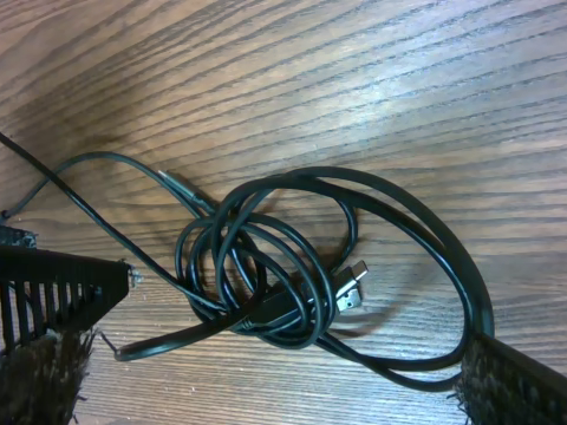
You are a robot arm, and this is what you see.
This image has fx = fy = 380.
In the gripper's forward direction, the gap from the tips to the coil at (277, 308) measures 90 millimetres.
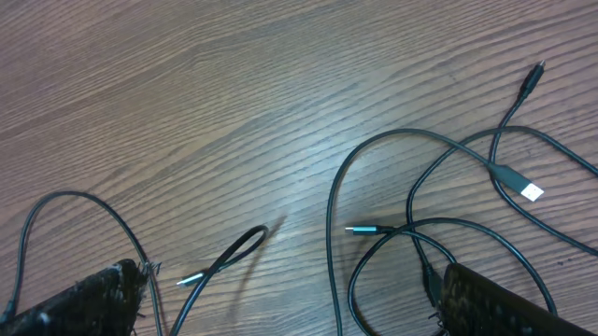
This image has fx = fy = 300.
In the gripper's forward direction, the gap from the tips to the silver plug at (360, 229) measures 156 millimetres.
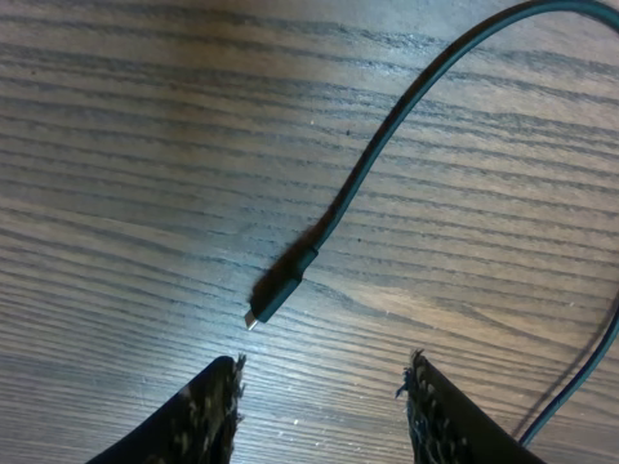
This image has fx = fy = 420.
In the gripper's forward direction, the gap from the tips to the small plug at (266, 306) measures 69 millimetres.
